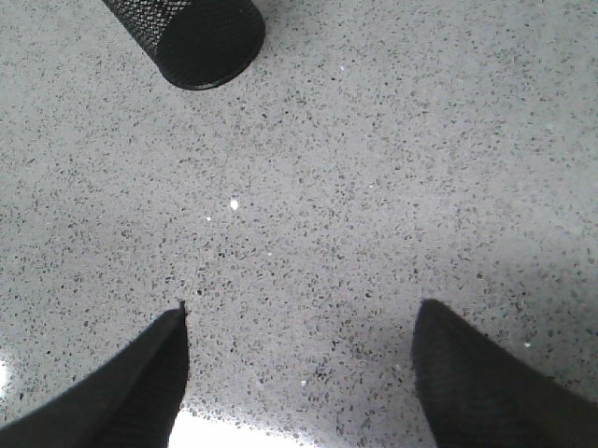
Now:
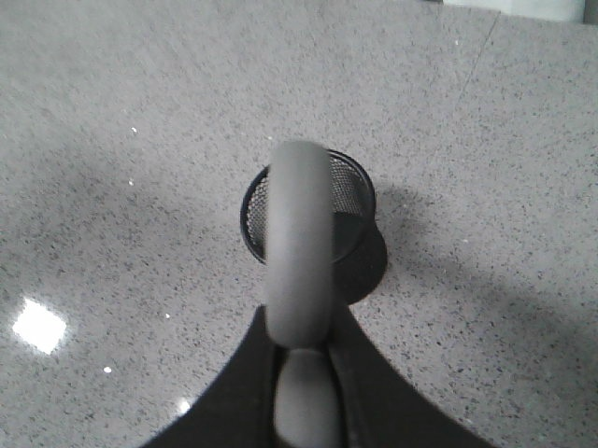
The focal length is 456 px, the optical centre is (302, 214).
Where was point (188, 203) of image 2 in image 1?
[37, 48]
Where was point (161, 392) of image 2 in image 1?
[41, 230]
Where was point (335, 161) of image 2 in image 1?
out of view
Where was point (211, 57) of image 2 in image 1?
out of view
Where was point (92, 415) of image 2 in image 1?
out of view
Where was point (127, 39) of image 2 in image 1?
out of view
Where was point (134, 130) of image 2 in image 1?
out of view
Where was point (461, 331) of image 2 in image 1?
[353, 63]
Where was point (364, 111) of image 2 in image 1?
out of view
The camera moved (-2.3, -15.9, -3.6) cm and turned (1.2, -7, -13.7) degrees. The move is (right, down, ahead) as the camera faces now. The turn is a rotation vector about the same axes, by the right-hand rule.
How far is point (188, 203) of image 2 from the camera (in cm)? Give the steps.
Match in image 1: (37, 48)
Lens distortion: small
Corrected for the turn = (37, 48) rotated by (-1.2, 7, 13.7) degrees = (150, 19)
Disparity in y = 19 - 203 = -184 px
Pixels from centre = 19 - 214 = -195 px
Depth = (focal length * move down - pixels from centre * move ahead) / disparity = (456 * (-15.9) - (-195) * (-3.6)) / (-184) = (-7250.4 - 702) / (-184) = -7952.4 / (-184) = 43.2 cm
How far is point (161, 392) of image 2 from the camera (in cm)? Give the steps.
Match in image 1: (41, 230)
Lens distortion: small
Corrected for the turn = (41, 230) rotated by (-1.2, 7, 13.7) degrees = (112, 186)
Disparity in y = 186 - 392 = -206 px
Pixels from centre = 186 - 214 = -28 px
Depth = (focal length * move down - pixels from centre * move ahead) / disparity = (456 * (-15.9) - (-28) * (-3.6)) / (-206) = (-7250.4 - 100.8) / (-206) = -7351.2 / (-206) = 35.7 cm
